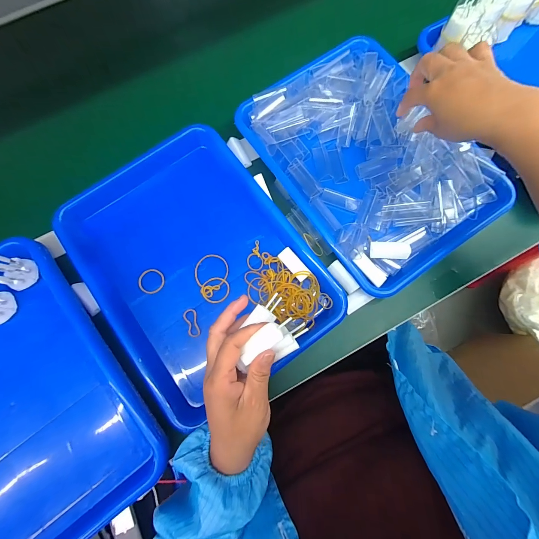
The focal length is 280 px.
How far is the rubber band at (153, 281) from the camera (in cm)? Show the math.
Edges: (137, 281), (165, 281)
Real span: about 3.7 cm
Apparent span = 165 - 137 = 28 px
Distance from the camera = focal length * real span / apparent span = 280 * 3.7 / 28 = 37.0 cm
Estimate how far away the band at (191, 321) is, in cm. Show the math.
Edges: (188, 309), (194, 337)
Real span: about 3.7 cm
Apparent span = sqrt((194 - 188)^2 + (337 - 309)^2) = 29 px
Distance from the camera = focal length * real span / apparent span = 280 * 3.7 / 29 = 35.7 cm
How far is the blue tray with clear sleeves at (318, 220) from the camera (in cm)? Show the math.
Edges: (298, 70), (445, 258)
Real span: about 32.7 cm
Apparent span = sqrt((445 - 298)^2 + (258 - 70)^2) = 239 px
Distance from the camera = focal length * real span / apparent span = 280 * 32.7 / 239 = 38.3 cm
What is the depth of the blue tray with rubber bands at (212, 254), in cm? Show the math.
Edges: (129, 163), (274, 373)
Real span: about 33.3 cm
Apparent span = sqrt((274 - 129)^2 + (373 - 163)^2) = 255 px
Distance from the camera = focal length * real span / apparent span = 280 * 33.3 / 255 = 36.6 cm
